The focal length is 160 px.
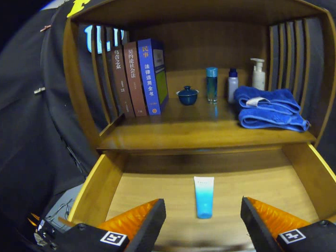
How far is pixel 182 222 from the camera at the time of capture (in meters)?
0.248

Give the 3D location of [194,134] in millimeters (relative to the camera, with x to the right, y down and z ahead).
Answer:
(59, 21, 340)

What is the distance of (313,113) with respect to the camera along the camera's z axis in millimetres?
243

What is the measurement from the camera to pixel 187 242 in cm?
20.6

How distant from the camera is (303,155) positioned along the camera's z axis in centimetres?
25.8

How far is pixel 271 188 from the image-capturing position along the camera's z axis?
0.871ft

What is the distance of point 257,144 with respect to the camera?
0.266 meters

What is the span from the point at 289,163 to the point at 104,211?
495 millimetres

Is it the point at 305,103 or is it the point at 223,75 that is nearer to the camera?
the point at 305,103

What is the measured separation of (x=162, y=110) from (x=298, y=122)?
397 mm

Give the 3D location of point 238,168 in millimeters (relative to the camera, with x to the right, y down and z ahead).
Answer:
(175, 121, 348)

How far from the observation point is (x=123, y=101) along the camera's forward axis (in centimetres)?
46.3

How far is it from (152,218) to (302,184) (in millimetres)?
369

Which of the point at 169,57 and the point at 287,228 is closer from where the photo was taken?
the point at 287,228

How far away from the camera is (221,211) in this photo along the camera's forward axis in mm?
253

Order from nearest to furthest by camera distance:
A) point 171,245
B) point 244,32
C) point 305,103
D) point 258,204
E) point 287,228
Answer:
point 287,228 < point 258,204 < point 171,245 < point 305,103 < point 244,32

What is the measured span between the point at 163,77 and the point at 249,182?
18.28 inches
